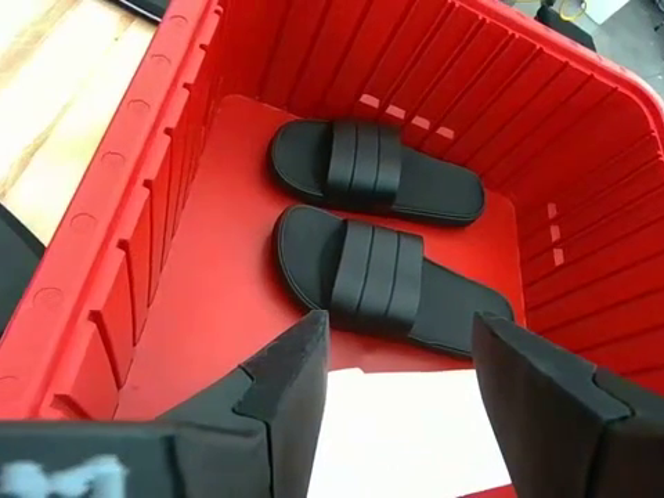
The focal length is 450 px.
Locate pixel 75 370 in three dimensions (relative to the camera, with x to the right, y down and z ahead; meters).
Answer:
(-0.089, 0.042, 0.160)

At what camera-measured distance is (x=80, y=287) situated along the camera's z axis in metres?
0.169

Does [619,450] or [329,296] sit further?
[329,296]

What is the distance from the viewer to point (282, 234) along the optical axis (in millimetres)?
416

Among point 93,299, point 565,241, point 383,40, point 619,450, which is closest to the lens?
point 619,450

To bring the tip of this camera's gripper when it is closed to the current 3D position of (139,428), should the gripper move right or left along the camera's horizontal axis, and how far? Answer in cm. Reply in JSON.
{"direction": "left", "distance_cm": 3.2}

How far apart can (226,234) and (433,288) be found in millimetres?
208

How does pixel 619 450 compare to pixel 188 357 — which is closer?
pixel 619 450

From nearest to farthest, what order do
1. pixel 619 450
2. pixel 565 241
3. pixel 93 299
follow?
1. pixel 619 450
2. pixel 93 299
3. pixel 565 241

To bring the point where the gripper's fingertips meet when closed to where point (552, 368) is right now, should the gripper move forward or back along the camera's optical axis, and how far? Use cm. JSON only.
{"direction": "back", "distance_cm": 3.7}

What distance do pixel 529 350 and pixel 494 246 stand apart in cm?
49.2

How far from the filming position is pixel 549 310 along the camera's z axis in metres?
0.481

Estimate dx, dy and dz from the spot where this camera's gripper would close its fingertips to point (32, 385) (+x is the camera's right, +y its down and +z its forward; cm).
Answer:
(-11.4, 2.5, 4.2)

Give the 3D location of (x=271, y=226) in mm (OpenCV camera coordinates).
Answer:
(-58, -22, 440)

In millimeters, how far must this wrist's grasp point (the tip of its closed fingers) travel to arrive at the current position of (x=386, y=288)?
285

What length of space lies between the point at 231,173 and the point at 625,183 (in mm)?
395

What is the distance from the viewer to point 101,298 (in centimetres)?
17.5

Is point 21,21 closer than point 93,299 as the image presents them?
No

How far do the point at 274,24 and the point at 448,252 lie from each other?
0.298m

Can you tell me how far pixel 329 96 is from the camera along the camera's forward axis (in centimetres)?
48.3

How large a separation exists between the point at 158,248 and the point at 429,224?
1.022ft

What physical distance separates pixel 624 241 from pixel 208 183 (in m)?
0.404

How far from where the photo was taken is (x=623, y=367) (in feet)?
1.251

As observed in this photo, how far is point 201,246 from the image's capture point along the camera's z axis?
1.332 ft

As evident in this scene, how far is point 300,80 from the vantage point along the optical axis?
0.469m

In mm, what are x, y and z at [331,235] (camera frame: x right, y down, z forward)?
(0, -13, 433)

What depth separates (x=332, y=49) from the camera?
0.434 meters
